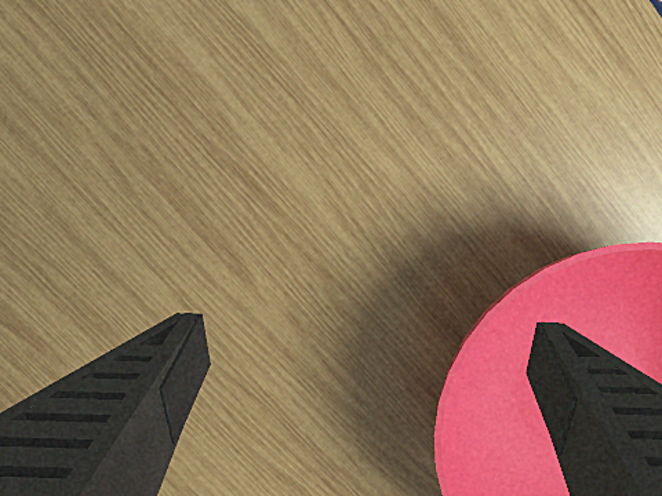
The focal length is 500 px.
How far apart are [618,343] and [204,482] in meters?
0.23

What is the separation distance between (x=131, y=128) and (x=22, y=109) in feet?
0.17

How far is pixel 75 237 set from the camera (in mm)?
252

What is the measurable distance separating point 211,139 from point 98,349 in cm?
12.1

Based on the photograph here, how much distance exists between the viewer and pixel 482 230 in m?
0.25

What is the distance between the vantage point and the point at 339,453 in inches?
10.56

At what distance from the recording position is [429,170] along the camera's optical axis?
0.794 ft

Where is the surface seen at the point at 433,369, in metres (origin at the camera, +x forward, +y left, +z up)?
(0.259, -0.054, -0.064)

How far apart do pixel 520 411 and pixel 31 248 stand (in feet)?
0.85

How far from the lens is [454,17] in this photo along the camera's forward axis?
0.754ft

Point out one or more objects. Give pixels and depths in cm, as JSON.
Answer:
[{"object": "bowl", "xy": [642, 320], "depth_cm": 24.6}]

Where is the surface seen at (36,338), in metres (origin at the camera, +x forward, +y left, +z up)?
(0.261, 0.148, -0.046)

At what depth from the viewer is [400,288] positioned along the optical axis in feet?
0.83

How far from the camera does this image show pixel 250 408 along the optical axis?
26.5cm

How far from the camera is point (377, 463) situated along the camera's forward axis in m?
0.27
